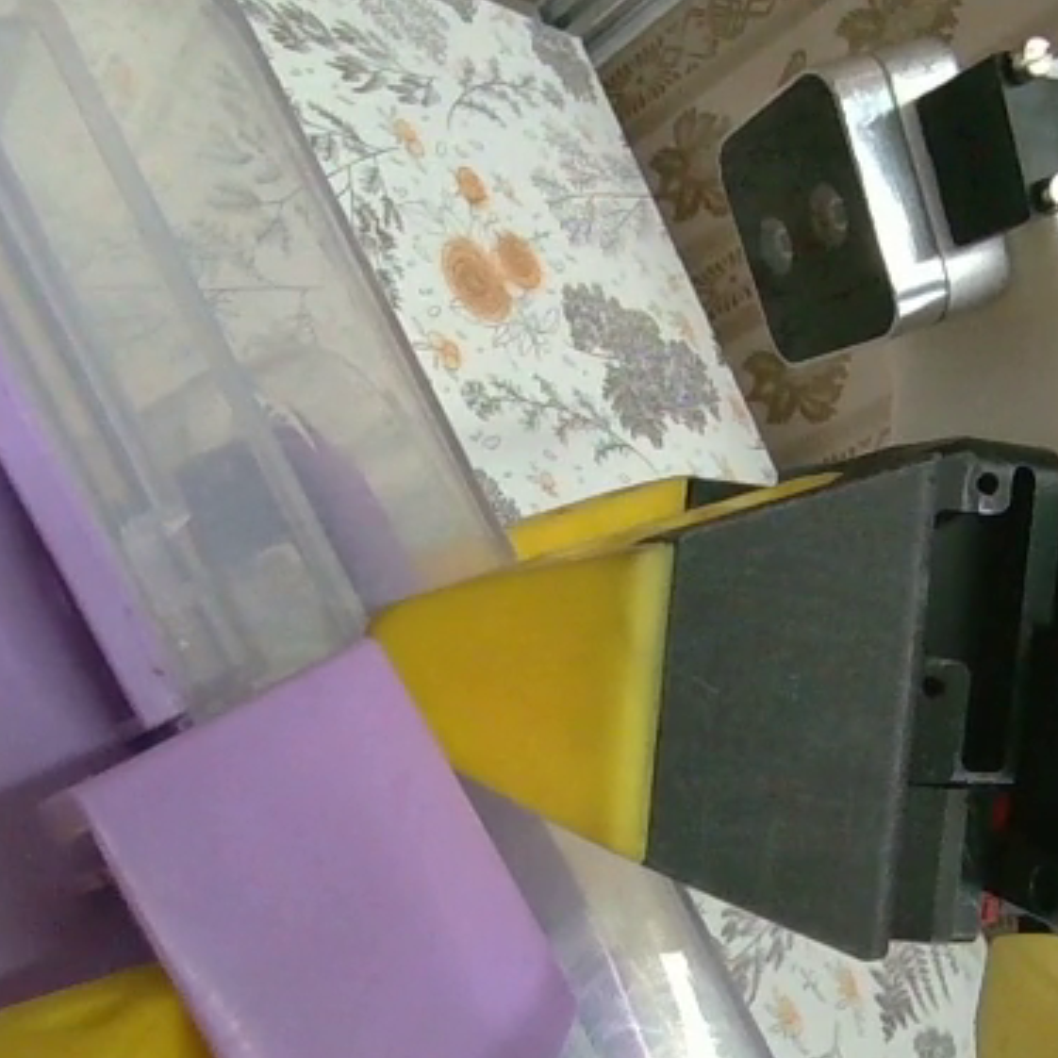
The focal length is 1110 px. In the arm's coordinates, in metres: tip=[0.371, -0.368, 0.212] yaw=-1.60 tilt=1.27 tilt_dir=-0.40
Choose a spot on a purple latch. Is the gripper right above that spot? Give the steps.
Purple latch: pixel (332, 906)
Going straight down, the gripper lands at: (513, 1027)
Error right in the picture ~ -0.021 m
Error up in the picture ~ 0.005 m
Picture right, in the arm's axes = (cos(yaw), sin(yaw)) = (cos(-1.60), sin(-1.60)) = (-0.029, -1.000)
Picture up, in the arm's axes = (-sin(yaw), cos(yaw)) = (1.000, -0.029)
Move = error right * picture right + error up * picture up = -0.021 * (-0.029, -1.000) + 0.005 * (1.000, -0.029) = (0.006, 0.021) m
Target = tip + move = (0.371, -0.368) + (0.006, 0.021) = (0.377, -0.347) m
Distance to move = sqrt(0.006**2 + 0.021**2) = 0.022 m
Lined up (within 0.02 m)? 0.022 >= 0.02, so no
